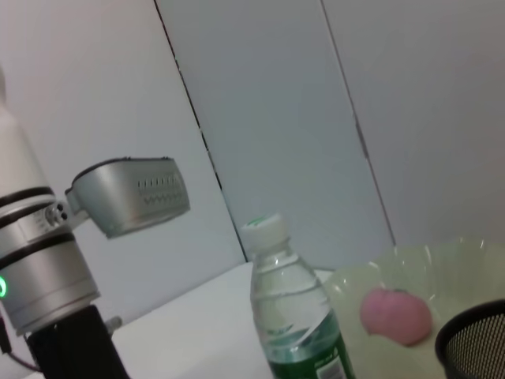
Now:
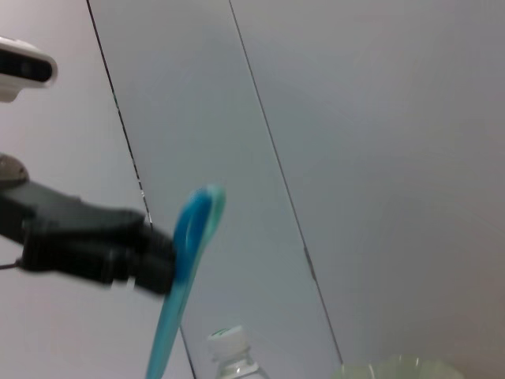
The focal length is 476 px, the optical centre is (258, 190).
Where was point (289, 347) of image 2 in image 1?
[337, 226]
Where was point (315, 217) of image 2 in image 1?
[368, 85]
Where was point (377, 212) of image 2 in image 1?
[445, 76]
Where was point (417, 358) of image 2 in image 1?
[482, 240]
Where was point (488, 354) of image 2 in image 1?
out of view
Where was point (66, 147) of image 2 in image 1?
[91, 17]
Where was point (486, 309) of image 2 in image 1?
out of view
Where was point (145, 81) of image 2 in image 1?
out of view
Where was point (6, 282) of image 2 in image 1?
[49, 165]
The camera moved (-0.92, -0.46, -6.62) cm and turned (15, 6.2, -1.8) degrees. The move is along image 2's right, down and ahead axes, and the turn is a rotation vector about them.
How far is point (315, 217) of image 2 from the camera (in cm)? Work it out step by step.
Match in image 1: (368, 85)
Lens distortion: small
Without the rotation = (368, 85) rotated by (-15, -6.2, 1.8) degrees = (314, 215)
Disparity in y = 215 - 217 = -2 px, too small to triangulate
Depth by eye ~ 64.3 cm
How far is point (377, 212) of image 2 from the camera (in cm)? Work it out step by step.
Match in image 1: (445, 76)
Lens distortion: small
Without the rotation = (445, 76) rotated by (-15, -6.2, 1.8) degrees = (385, 209)
Disparity in x = 385 - 377 = 8 px, too small to triangulate
Depth by eye ~ 56.8 cm
